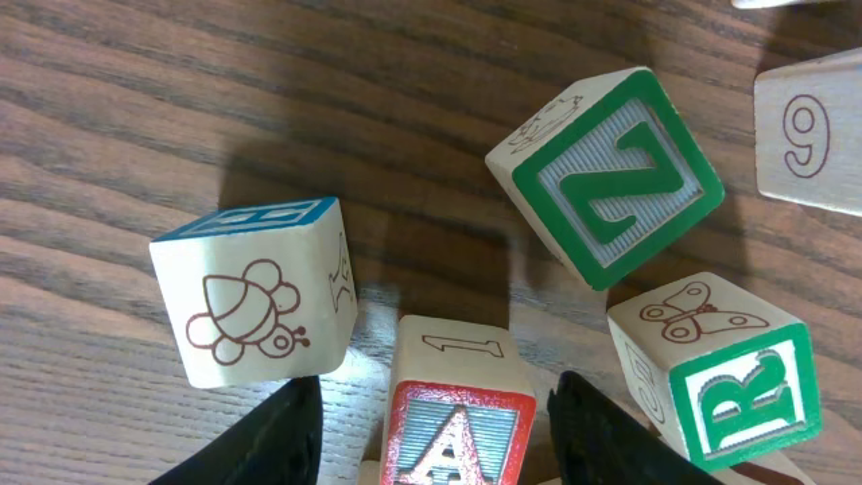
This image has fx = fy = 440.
Operator: If you cropped rows off the top of the photo one at a time, which of the wooden block at <462, 402> or the plain engraved block at <806, 93> would disappear first?
Robot: The plain engraved block.
Operator: Suppose a pointer is wrongly resting on the wooden block at <462, 402> instead of the plain engraved block at <806, 93>. To fix it, should it slide left or right in the picture?
Robot: Right.
Operator: If the gripper was sweeping rightward in the camera view to line up with the plain engraved block at <806, 93> and stopped now, which describes its error, overshot or stopped short?
Robot: Stopped short.
